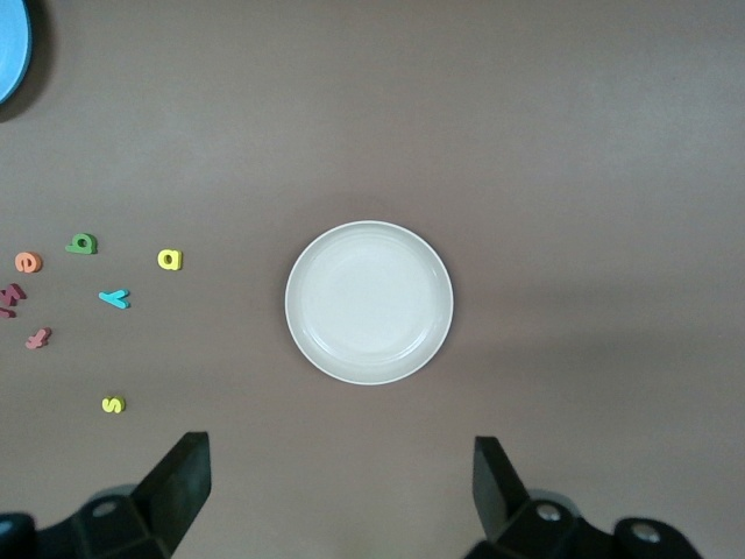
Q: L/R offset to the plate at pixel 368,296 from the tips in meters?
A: 0.006 to the right
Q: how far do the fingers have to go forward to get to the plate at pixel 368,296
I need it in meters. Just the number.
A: 0.390
